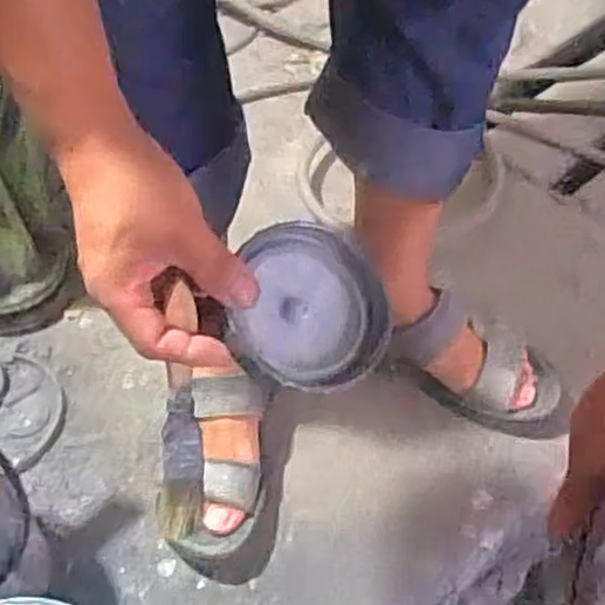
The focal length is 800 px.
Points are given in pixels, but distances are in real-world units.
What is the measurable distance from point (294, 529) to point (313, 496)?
0.119 ft

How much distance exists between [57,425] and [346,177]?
498 mm

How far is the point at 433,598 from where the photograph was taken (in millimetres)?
725

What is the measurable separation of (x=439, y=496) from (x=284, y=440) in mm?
159

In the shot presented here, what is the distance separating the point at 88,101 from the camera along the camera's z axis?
0.394 meters

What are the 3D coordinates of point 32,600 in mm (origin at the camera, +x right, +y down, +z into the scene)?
(-171, 189, 498)

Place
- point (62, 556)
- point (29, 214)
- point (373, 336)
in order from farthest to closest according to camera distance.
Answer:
point (29, 214) > point (62, 556) > point (373, 336)

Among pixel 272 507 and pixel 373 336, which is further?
pixel 272 507

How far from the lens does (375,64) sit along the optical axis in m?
0.634

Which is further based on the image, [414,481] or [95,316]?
[95,316]

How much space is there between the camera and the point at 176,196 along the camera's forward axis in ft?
1.339

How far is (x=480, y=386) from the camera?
2.558 ft

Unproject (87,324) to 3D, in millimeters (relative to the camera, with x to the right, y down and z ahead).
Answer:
(-241, 26, 901)

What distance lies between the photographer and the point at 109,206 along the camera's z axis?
40.2 cm

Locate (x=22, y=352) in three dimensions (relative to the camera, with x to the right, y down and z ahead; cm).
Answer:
(-30.5, 5.6, 87.6)

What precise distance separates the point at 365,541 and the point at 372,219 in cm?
30.1

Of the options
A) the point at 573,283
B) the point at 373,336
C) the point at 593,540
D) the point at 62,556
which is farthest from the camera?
the point at 573,283

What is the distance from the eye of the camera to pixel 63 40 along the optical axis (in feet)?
1.262

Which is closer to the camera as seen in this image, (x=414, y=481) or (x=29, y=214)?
(x=414, y=481)

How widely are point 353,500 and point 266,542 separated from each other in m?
0.093

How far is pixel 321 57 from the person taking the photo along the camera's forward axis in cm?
124.0

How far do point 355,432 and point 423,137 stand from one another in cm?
29.7

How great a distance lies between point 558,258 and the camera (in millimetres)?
988
